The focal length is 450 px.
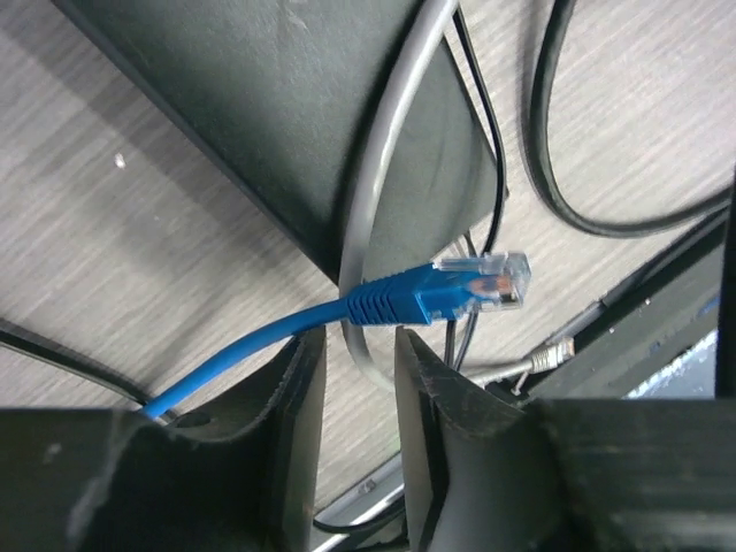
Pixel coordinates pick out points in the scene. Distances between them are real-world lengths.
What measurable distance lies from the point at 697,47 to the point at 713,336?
0.271 m

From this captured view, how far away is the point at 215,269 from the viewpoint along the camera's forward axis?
0.149m

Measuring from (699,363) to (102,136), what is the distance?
18.05 inches

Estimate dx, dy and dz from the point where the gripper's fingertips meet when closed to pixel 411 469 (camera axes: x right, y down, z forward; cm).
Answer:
(1.2, 2.0, -5.9)

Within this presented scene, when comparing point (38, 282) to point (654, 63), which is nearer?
point (38, 282)

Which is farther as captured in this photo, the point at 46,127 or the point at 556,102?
the point at 556,102

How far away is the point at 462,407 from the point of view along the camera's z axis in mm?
79

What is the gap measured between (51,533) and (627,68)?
21.0 centimetres

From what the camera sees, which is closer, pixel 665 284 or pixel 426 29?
pixel 426 29

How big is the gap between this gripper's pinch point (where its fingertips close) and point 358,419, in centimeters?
9.9

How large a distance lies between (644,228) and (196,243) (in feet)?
0.728

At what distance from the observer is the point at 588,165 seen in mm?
194

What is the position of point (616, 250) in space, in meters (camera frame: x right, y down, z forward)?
(0.133, -0.015, 0.241)

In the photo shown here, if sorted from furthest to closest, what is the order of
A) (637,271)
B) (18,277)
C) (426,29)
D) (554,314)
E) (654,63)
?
(637,271) → (554,314) → (654,63) → (18,277) → (426,29)

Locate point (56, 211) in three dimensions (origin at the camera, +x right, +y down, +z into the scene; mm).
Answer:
(-83, -18, 119)

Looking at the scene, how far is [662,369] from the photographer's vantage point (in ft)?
1.177

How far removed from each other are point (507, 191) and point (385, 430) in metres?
0.145

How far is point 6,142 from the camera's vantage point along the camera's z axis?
0.106 m

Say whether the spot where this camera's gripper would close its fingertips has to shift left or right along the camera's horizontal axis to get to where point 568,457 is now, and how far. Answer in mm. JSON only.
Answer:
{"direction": "right", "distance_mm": 18}

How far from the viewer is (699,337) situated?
35.1 centimetres

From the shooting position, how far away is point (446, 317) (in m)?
0.106

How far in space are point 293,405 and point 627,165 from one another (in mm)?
194

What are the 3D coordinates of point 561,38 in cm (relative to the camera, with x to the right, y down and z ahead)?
(6.1, -7.7, 14.2)

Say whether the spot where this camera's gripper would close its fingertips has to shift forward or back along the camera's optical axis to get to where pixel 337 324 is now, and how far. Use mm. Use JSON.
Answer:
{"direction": "forward", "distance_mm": 39}

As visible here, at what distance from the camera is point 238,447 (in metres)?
0.047

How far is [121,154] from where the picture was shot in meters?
0.118

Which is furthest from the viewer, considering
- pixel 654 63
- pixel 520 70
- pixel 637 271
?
pixel 637 271
